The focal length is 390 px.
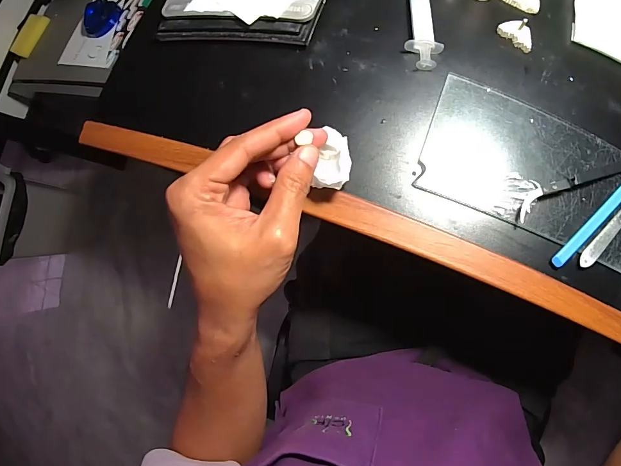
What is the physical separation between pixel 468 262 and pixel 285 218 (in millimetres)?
143

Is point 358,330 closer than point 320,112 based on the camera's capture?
No

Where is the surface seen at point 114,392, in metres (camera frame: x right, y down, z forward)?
(-0.741, 0.540, 1.229)

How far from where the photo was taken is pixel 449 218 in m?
0.280

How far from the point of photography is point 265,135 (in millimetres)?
223

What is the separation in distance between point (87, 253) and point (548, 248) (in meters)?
1.323

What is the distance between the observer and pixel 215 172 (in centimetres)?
21.5

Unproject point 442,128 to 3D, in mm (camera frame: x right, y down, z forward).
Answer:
(98, -83, 284)

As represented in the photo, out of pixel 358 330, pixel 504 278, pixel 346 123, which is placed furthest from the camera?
pixel 358 330

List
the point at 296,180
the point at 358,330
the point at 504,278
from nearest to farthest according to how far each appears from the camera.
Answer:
the point at 296,180, the point at 504,278, the point at 358,330

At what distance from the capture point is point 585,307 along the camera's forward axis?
249 millimetres

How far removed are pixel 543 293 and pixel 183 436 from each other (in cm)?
33.2

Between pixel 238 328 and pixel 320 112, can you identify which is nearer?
pixel 238 328

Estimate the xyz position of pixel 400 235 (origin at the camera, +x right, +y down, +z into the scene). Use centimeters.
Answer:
(6.6, 0.1, 28.3)

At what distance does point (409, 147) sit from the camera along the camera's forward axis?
29.0 centimetres

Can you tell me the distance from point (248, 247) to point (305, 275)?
37.1 cm

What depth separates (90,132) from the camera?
1.130 feet

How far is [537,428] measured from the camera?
0.487 meters

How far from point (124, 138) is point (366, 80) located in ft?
0.721

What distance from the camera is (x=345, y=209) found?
29.2 cm

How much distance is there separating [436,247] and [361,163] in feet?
0.277

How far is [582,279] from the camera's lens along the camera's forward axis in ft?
0.830

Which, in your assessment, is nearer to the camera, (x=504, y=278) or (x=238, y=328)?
(x=238, y=328)
